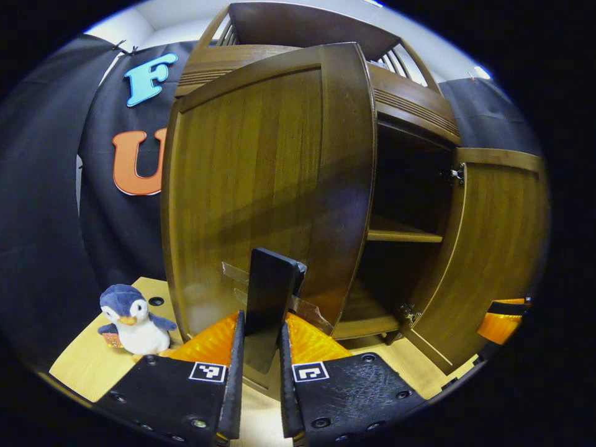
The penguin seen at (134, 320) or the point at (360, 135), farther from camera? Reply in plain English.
It would be the penguin seen at (134, 320).
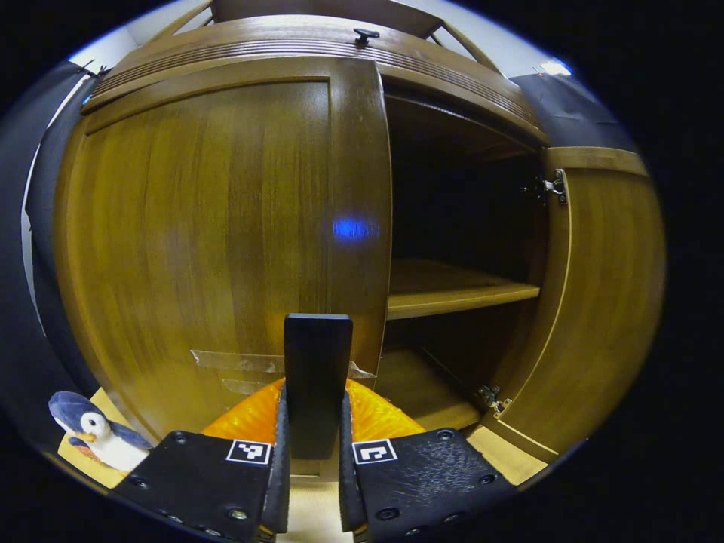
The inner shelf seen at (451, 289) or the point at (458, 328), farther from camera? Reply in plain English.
It would be the point at (458, 328).
